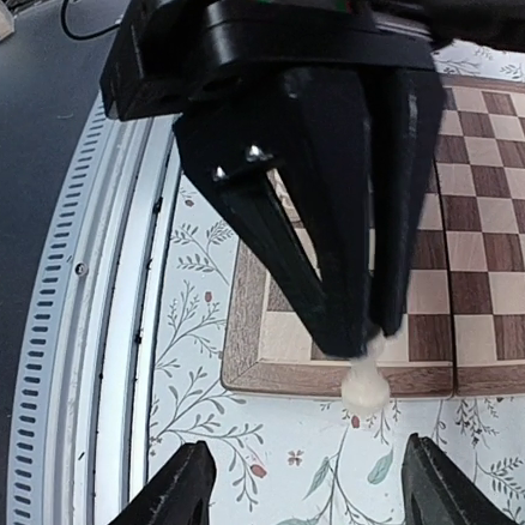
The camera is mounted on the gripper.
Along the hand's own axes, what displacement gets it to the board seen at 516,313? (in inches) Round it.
Shift 6 in to the right, 2 in down and 5 in forward.
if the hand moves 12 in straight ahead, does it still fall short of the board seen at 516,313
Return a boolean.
False
